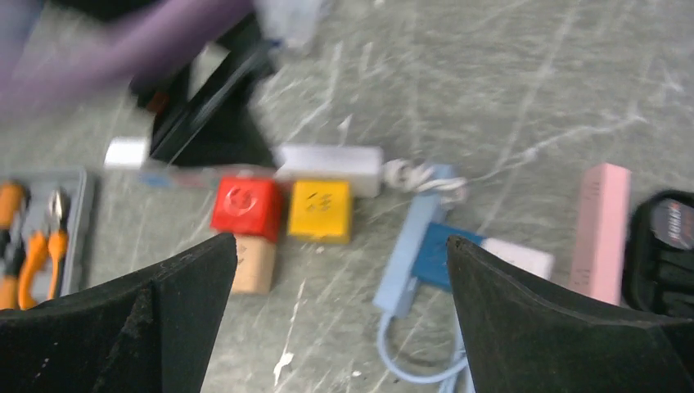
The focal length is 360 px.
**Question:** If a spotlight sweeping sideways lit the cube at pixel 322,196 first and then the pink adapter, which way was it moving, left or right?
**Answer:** right

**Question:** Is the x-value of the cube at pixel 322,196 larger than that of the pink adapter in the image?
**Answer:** no

